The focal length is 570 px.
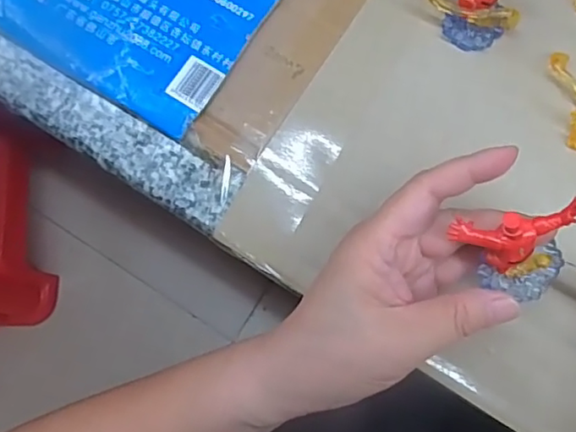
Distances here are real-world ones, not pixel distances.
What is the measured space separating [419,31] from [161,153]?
0.161 metres

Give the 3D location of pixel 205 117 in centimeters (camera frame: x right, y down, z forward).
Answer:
(-4.4, -5.6, 32.4)

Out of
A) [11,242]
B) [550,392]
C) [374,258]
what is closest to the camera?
[374,258]

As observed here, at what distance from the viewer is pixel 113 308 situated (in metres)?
1.138

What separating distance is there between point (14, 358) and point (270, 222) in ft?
3.207

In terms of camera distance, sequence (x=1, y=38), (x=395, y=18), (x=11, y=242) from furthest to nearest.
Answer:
(x=11, y=242) → (x=1, y=38) → (x=395, y=18)

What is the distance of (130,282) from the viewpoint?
1.134m

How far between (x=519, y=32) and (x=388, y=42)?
0.075m

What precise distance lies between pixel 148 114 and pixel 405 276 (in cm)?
17.0

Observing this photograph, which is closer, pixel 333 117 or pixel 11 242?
pixel 333 117

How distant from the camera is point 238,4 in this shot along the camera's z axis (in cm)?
33.0

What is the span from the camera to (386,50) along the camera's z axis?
1.035ft

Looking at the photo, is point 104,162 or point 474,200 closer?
point 474,200

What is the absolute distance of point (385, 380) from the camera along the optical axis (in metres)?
0.244

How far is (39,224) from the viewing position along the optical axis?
3.493 ft

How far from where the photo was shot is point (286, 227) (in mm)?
311

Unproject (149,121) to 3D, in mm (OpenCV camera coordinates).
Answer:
(-75, -53, 327)

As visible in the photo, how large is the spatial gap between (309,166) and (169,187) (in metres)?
0.078

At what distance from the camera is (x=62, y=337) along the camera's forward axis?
113.1cm

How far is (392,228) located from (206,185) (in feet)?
0.405

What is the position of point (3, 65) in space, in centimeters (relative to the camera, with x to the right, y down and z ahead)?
(-16.2, -8.8, 35.2)

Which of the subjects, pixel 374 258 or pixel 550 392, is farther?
pixel 550 392

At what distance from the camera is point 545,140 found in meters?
0.291
